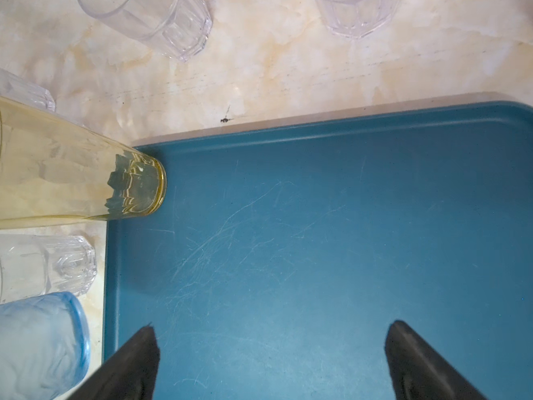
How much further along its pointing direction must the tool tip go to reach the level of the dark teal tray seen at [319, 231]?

12.2 centimetres.

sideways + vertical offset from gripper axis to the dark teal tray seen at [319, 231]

3.6 centimetres to the right, then 4.2 centimetres down.

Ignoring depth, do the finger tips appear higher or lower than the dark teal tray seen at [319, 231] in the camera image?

Lower.

